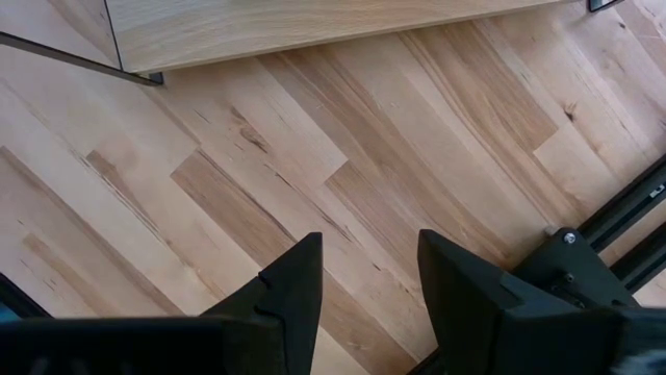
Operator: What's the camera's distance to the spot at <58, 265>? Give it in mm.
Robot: 320 millimetres
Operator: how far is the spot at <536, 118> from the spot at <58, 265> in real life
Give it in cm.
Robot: 47.2 centimetres
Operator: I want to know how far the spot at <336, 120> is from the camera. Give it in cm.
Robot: 30.9 centimetres
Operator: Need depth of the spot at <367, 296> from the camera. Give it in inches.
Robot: 13.1 inches
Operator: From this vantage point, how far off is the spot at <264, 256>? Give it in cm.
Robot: 32.5 centimetres
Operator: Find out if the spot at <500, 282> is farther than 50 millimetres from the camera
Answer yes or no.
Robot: Yes
